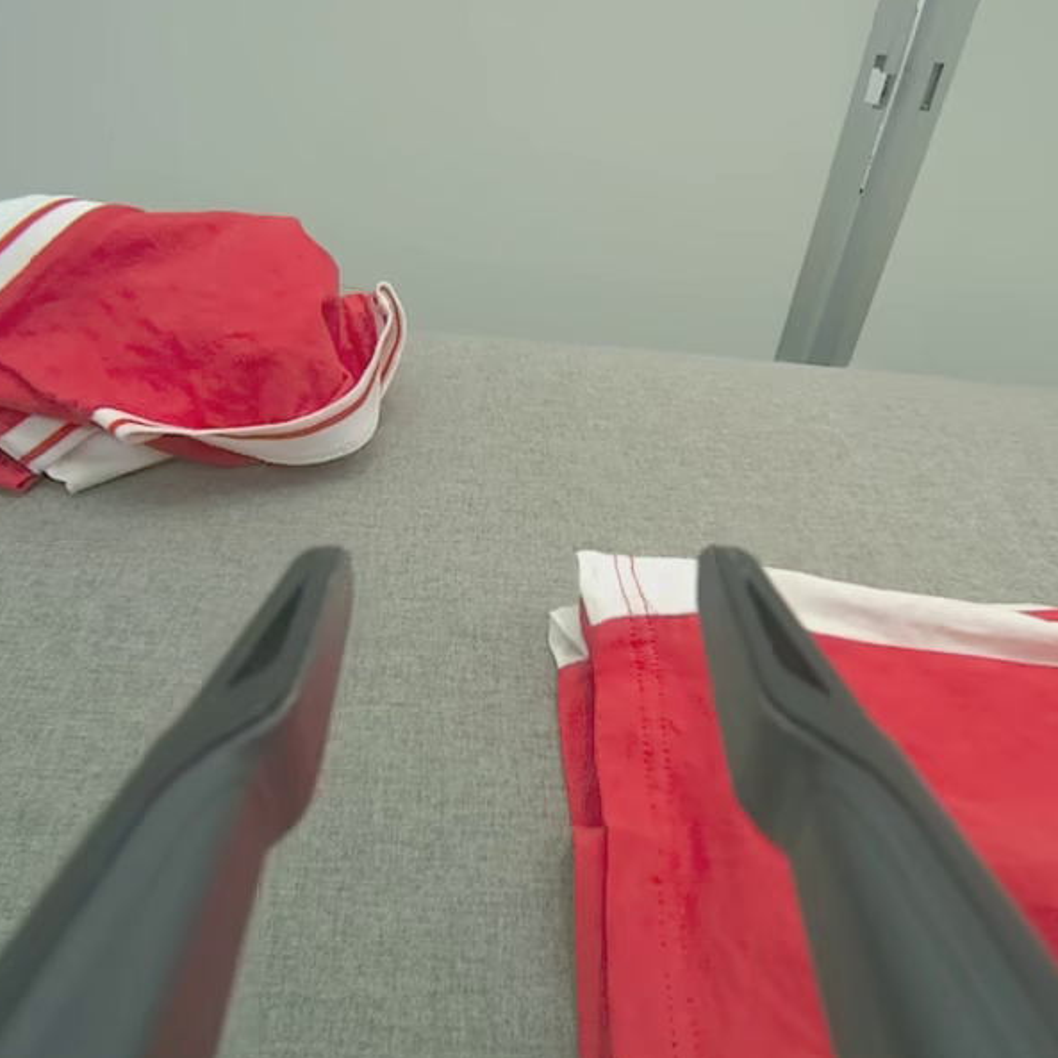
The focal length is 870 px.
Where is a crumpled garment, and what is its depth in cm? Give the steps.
Pixel: (115, 343)
Edge pixels: (91, 484), (117, 203)
Apparent size = sqrt((117 - 91)^2 + (484 - 203)^2) = 282 px
Actual size: about 10.3 cm
Depth = focal length * actual size / apparent size = 870 * 10.3 / 282 = 31.8 cm
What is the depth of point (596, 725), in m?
0.229
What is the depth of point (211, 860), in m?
0.069
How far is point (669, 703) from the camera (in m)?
0.234
